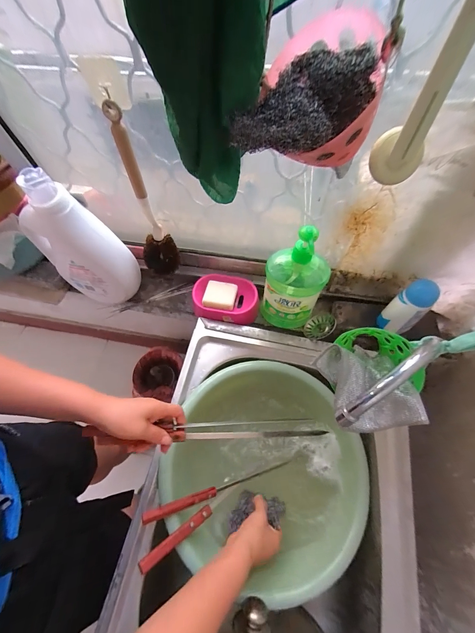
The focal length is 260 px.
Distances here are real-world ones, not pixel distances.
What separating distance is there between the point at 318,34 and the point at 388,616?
0.759m

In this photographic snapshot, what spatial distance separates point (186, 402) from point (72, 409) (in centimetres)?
22.0

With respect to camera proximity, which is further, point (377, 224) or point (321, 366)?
point (377, 224)

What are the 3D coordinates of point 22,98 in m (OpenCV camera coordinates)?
(-0.454, -0.460, 0.551)

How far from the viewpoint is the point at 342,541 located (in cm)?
46.2

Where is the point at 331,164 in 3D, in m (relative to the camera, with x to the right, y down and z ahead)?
(0.110, -0.179, 0.306)

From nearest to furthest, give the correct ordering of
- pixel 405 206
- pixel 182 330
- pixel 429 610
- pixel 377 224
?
pixel 405 206 < pixel 377 224 < pixel 429 610 < pixel 182 330

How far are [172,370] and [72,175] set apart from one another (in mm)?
751

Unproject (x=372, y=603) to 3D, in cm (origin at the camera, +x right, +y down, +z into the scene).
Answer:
(21.7, 46.2, 42.0)

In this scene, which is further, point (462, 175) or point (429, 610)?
point (429, 610)

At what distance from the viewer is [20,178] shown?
1.357ft

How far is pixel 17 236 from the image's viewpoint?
574 millimetres

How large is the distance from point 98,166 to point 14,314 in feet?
3.554

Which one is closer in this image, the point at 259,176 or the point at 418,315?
the point at 418,315

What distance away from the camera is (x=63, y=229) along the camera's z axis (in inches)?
18.45

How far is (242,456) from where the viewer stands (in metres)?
0.560

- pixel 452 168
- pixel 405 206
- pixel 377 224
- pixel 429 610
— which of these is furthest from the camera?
pixel 429 610

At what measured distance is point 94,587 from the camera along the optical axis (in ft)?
1.351

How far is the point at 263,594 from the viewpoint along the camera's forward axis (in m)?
0.421

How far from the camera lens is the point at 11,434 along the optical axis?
425mm

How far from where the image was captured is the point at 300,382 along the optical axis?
0.577m

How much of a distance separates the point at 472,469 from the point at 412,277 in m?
0.391

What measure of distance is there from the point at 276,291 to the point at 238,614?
1.734 ft
